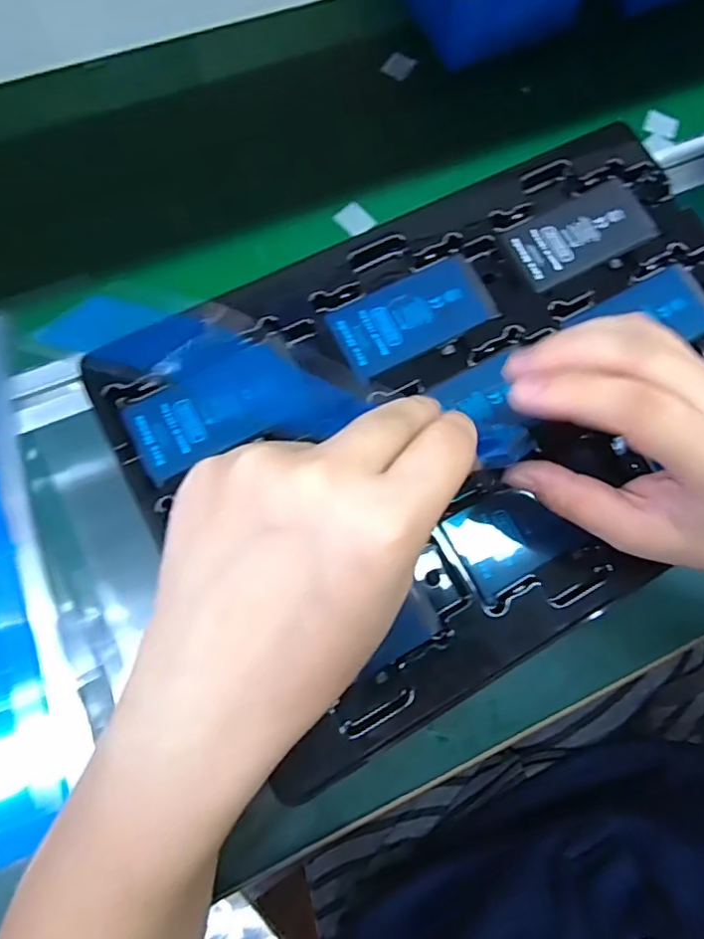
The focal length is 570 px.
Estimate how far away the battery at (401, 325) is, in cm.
30.3
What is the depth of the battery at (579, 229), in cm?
32.2
